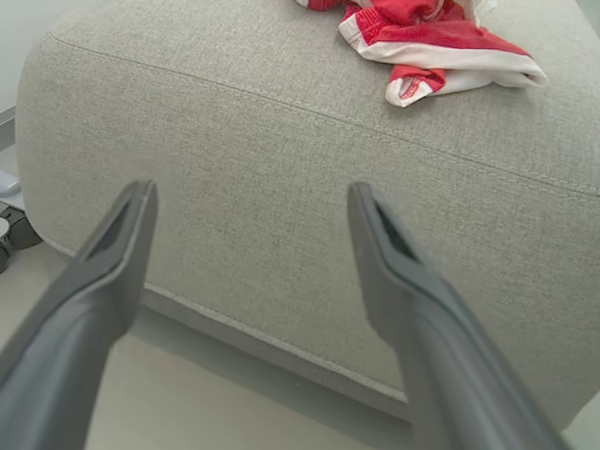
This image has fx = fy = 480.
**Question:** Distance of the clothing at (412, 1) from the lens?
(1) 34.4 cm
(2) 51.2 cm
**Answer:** (1)

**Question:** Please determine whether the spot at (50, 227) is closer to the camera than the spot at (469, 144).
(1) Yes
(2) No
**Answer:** (2)

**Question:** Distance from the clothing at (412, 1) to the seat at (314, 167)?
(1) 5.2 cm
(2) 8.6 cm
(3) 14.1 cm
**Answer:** (3)

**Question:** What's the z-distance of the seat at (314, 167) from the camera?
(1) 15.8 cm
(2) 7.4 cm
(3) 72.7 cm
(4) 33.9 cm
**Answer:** (4)

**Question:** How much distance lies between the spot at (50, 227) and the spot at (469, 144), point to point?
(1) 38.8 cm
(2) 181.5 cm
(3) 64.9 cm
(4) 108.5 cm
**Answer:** (1)

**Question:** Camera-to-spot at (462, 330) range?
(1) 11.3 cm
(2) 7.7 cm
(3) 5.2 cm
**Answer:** (2)

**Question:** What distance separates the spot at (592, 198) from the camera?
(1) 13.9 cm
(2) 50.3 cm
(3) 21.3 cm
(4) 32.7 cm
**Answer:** (4)

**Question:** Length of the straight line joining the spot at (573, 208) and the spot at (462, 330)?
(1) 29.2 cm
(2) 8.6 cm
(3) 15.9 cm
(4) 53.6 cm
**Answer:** (1)

